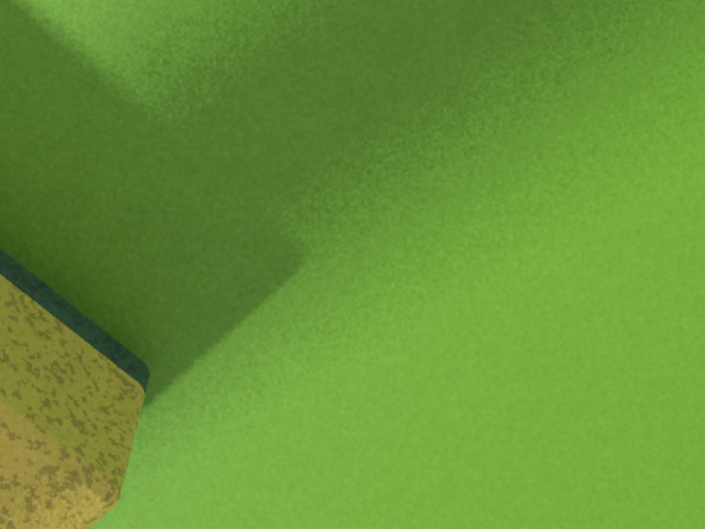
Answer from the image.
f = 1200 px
Prompt: So how far away from us is the spot at x=323, y=420 in this picture? A rough figure will do.
Response: Close to 9 inches.

Prompt: Camera distance of the spot at x=551, y=19? A rough figure will do.
Response: The camera is 8 inches from the spot at x=551, y=19.

Prompt: At what distance from the camera does the spot at x=243, y=263 appear? A rough figure will do.
Response: It's about 8 inches away.

Prompt: which one is more distant the spot at x=147, y=18 or the spot at x=538, y=373
Response: Looks like the spot at x=538, y=373.

Prompt: How far would I have to move to get from the spot at x=93, y=373 to the spot at x=323, y=420 in a straight line? A rough figure will do.
Response: Looks like 2 inches.

Prompt: Depth to the spot at x=78, y=135, please. A rough figure will do.
Response: I'd say 8 inches.

